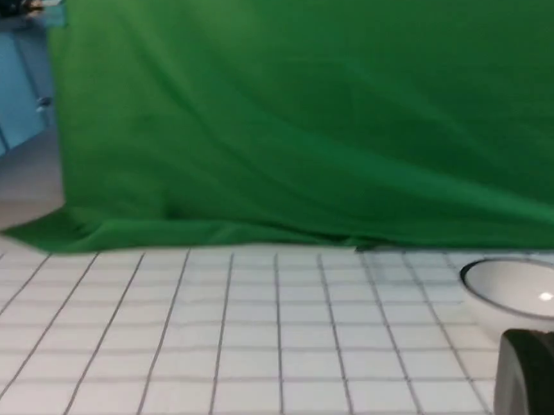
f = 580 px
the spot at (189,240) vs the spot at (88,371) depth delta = 0.219 metres
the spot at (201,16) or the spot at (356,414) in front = the spot at (356,414)
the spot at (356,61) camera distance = 0.624 metres
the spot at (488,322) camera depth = 0.440 metres
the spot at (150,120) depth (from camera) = 0.644 metres
